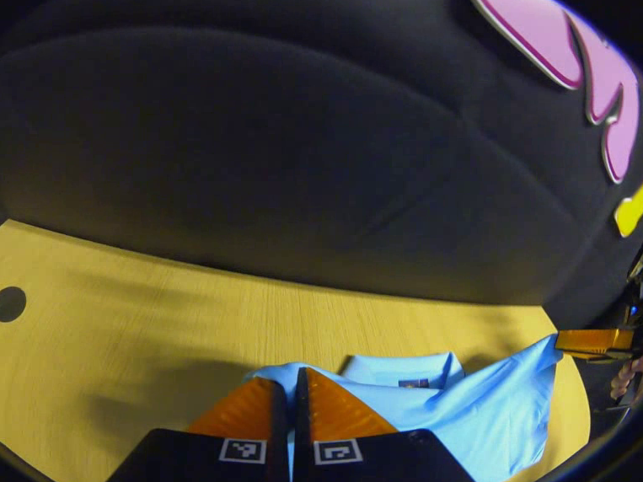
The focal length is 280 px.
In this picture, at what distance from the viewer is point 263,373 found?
0.120 m

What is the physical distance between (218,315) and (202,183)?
153 mm

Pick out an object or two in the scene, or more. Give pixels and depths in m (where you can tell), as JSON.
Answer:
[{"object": "light blue polo shirt", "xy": [489, 418]}, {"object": "yellow wooden table", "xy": [109, 361], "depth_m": 0.158}, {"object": "collar", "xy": [399, 369], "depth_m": 0.259}]

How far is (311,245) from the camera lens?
0.247 meters

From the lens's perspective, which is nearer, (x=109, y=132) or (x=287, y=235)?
(x=109, y=132)

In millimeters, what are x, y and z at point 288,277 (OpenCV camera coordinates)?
(-37, 47, 303)

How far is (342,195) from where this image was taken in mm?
193

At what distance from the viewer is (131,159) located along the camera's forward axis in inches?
5.76

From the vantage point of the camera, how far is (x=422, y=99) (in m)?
0.127

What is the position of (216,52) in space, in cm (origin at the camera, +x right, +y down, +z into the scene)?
(-4.9, -10.8, 9.6)

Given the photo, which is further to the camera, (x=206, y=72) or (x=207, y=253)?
(x=207, y=253)

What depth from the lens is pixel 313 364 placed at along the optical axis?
23.9 cm

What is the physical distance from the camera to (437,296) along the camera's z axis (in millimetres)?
363

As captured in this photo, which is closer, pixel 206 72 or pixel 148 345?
pixel 206 72

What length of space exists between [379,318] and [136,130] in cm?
33.0

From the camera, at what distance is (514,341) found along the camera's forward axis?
14.07 inches

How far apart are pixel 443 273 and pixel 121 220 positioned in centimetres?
35.4

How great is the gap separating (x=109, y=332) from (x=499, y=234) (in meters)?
0.400
